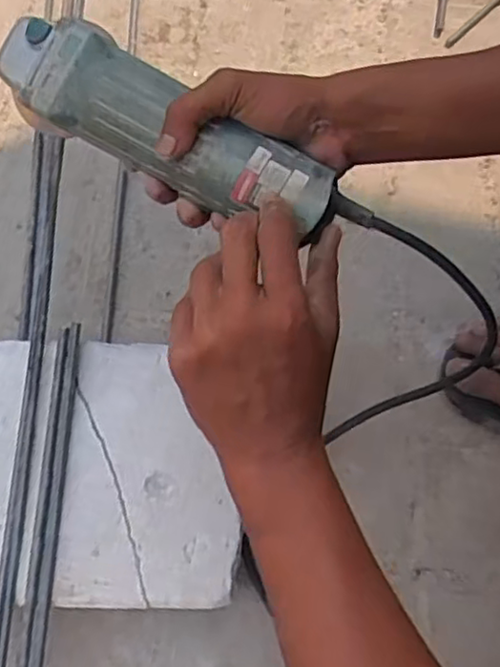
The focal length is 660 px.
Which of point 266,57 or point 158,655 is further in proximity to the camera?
point 266,57

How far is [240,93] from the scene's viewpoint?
14.40 inches

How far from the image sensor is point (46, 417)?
1.782ft

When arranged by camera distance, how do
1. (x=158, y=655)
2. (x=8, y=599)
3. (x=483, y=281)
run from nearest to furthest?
(x=8, y=599)
(x=158, y=655)
(x=483, y=281)

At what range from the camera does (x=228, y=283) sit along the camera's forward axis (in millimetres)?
337

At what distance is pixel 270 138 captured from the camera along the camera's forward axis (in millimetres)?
380

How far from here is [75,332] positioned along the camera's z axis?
556mm

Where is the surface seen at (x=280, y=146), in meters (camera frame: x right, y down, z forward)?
(0.018, -0.112, 0.381)

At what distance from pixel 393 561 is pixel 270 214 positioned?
368 mm

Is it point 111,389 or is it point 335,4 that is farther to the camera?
point 335,4

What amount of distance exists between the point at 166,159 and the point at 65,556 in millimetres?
311

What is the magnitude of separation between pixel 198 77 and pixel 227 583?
21.04 inches

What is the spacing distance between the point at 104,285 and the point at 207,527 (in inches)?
10.53

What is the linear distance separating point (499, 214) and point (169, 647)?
51.8 cm

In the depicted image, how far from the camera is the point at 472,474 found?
0.606 metres

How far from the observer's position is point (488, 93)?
385 mm

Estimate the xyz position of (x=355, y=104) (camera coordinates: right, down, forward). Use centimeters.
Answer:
(6.4, -13.9, 38.1)

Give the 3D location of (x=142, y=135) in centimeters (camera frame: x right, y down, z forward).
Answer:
(-6.4, -11.9, 38.7)

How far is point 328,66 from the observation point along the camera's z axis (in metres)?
0.743

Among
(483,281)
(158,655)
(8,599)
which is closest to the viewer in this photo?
(8,599)

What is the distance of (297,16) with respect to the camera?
764 millimetres

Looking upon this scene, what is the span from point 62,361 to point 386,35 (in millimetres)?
541

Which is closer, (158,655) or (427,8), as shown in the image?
(158,655)
